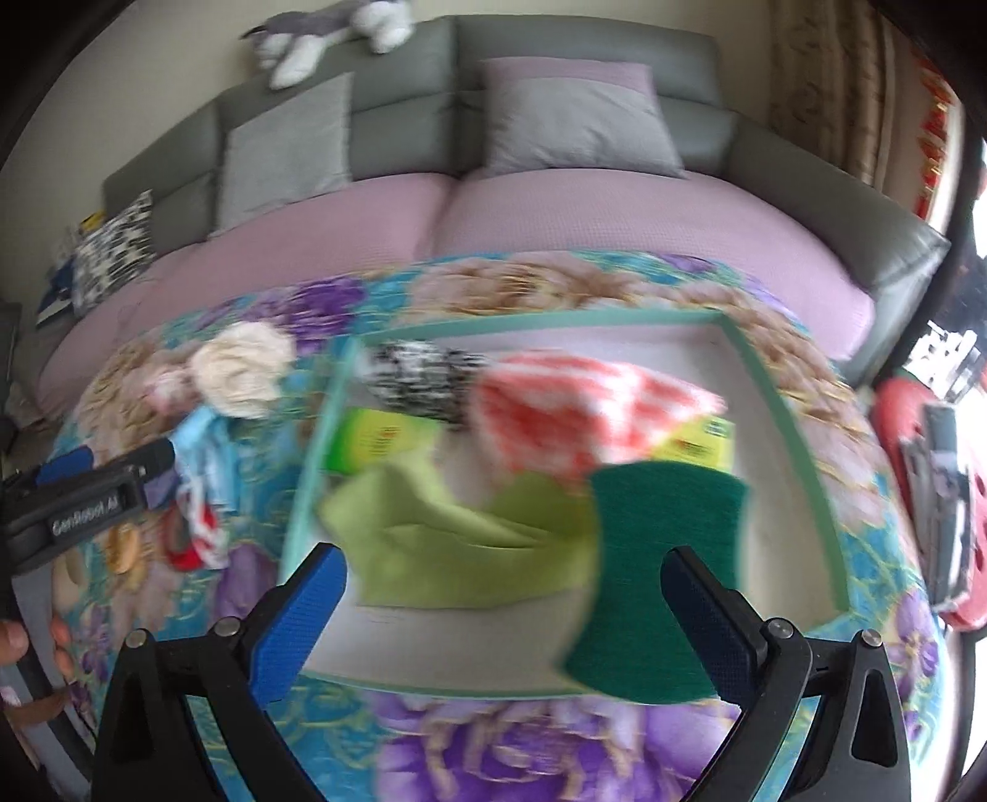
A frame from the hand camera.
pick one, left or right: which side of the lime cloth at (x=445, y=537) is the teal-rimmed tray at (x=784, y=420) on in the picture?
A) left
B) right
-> B
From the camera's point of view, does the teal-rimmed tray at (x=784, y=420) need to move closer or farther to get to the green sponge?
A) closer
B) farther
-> A
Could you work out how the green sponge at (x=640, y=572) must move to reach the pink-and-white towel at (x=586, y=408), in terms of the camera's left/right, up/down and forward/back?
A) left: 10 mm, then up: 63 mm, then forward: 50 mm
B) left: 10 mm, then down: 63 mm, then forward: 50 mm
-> A
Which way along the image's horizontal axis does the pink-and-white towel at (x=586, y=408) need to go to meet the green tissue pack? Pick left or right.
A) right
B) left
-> B
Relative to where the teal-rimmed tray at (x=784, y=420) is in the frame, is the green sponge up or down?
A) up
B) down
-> B
